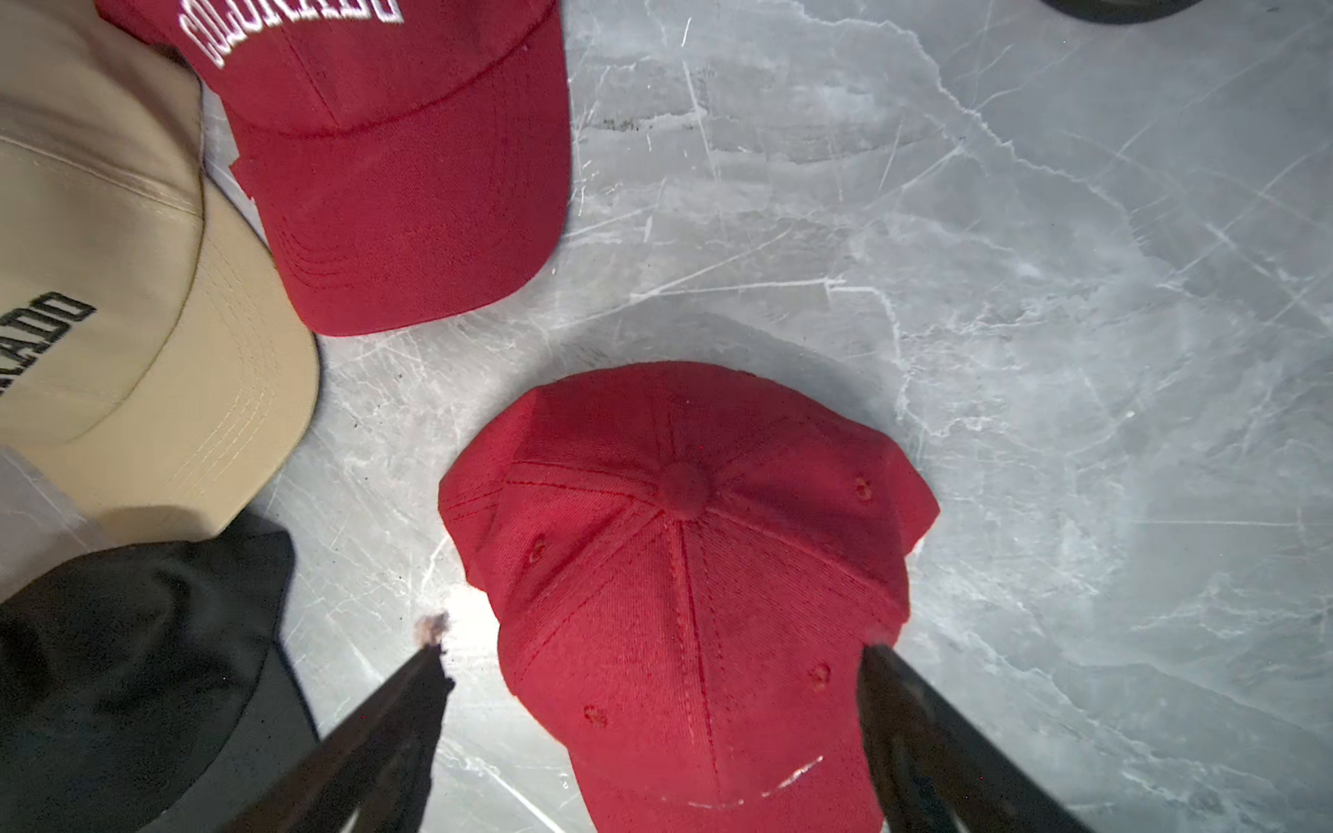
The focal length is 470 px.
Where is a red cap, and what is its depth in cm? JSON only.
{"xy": [687, 525], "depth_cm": 14.0}
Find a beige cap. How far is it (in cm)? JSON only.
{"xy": [160, 366], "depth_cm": 23.2}
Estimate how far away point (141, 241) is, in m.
0.221
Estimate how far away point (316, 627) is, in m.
0.257
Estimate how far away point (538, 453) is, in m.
0.164
